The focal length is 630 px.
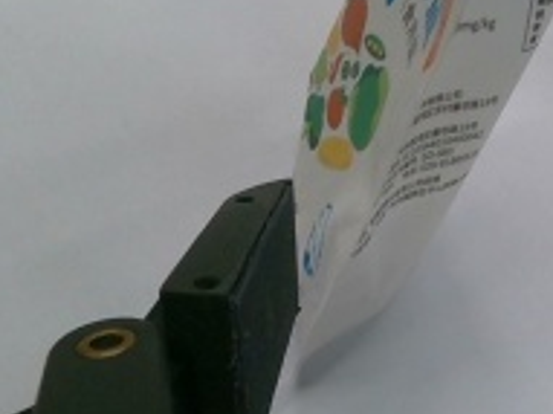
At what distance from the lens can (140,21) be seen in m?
0.248

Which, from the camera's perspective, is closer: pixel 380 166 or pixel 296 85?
pixel 380 166

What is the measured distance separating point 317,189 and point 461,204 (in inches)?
3.12

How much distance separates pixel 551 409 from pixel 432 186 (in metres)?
0.085

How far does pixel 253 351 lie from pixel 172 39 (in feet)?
0.606

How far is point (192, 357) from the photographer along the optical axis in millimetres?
76

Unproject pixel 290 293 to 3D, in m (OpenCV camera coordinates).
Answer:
(0.003, 0.015, 0.107)

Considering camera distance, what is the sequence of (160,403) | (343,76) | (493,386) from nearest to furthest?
(160,403)
(343,76)
(493,386)

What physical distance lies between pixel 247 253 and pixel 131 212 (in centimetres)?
12.5

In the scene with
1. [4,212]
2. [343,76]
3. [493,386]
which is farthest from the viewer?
[4,212]

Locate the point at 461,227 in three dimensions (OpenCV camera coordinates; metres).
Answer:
(0.064, 0.007, 0.209)

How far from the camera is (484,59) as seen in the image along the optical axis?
12.0 cm

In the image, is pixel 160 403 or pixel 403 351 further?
pixel 403 351

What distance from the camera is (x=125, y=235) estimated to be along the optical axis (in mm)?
197

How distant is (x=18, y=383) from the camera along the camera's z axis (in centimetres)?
17.1

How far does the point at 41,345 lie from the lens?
17.7 centimetres

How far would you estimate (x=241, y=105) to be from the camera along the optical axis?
23.0cm

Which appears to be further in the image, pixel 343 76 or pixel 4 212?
pixel 4 212

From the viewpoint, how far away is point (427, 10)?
0.117 metres

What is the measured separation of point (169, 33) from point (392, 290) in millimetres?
135

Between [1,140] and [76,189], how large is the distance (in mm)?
29

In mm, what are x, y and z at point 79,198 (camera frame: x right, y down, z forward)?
(-58, -2, 203)

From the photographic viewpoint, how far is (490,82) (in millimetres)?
125
